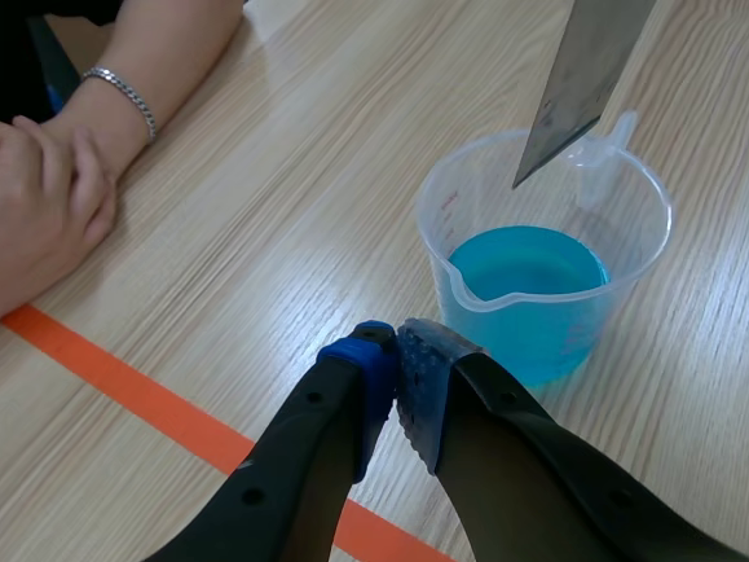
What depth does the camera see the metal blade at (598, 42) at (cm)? Depth: 12.6 centimeters.
